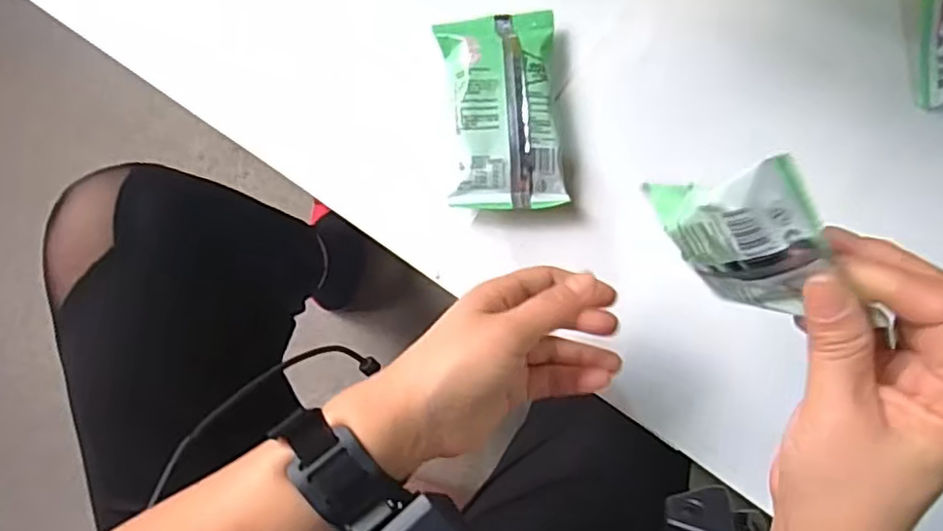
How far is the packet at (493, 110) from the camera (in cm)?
44.8
